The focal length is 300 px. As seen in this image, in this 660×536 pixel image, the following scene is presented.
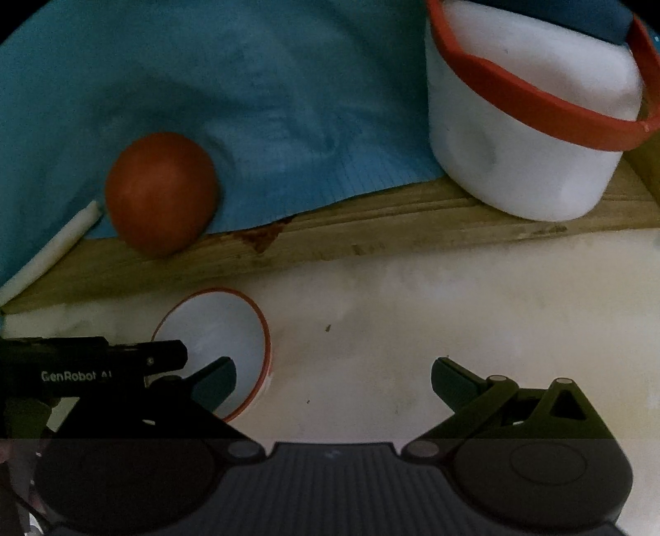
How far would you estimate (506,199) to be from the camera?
0.13 meters

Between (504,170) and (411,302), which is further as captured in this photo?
(411,302)

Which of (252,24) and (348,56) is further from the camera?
(348,56)

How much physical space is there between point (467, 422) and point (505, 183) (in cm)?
11.1

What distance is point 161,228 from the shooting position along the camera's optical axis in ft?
0.47

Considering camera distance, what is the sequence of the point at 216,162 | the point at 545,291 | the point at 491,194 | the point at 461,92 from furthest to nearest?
the point at 216,162
the point at 545,291
the point at 491,194
the point at 461,92

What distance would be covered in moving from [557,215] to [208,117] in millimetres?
207

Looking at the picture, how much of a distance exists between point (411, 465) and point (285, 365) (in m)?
0.14

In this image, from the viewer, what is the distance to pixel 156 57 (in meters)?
0.12

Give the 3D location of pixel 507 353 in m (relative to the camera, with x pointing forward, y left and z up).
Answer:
(0.147, -0.102, -0.044)

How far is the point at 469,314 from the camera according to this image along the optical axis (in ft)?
0.54

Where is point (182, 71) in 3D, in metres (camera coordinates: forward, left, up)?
(0.127, 0.084, 0.118)

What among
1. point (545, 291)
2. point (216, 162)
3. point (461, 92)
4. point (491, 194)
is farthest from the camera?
point (216, 162)

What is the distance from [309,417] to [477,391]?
3.98 inches

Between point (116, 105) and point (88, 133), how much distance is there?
59 mm

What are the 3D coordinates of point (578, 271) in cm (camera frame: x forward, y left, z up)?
(14.9, -16.5, 0.4)

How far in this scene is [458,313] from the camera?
16.7 cm

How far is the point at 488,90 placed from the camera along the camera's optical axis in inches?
2.94

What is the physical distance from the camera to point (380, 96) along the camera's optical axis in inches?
6.60

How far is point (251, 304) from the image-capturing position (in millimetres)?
172

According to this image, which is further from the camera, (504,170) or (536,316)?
(536,316)

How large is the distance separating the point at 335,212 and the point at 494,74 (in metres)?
0.10

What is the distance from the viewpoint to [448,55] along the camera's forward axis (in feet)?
0.26
